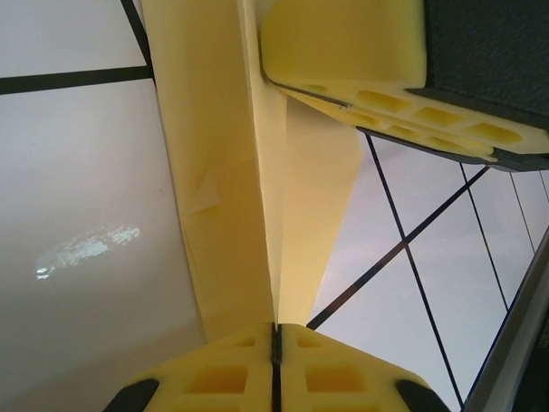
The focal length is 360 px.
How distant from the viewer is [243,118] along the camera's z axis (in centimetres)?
8.5

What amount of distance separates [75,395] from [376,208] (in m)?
0.139

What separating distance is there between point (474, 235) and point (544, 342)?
13.2 cm

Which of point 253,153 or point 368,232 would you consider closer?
point 253,153

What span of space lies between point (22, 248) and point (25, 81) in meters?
0.040

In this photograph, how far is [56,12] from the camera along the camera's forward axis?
0.306ft

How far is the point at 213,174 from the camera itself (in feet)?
0.305

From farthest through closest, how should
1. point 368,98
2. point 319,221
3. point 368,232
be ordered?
point 368,232 → point 319,221 → point 368,98

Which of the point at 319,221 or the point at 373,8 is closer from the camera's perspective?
the point at 373,8

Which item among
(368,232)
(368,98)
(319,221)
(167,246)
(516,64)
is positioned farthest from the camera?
(368,232)

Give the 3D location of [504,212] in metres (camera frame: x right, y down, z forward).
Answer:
(0.188, 0.005, 0.292)

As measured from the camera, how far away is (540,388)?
0.832 ft

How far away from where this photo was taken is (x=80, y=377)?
8.2 centimetres

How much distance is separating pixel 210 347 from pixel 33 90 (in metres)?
0.075

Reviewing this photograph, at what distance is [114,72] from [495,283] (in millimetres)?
270

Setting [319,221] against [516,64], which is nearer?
[516,64]

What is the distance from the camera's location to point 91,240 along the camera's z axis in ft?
0.293

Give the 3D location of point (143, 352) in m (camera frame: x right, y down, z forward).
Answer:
(-0.034, 0.038, 0.093)

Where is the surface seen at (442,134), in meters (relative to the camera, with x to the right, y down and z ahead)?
(0.042, -0.018, 0.089)

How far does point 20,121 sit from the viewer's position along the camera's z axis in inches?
3.30

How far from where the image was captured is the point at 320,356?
0.237ft

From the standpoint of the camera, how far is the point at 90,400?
0.083m
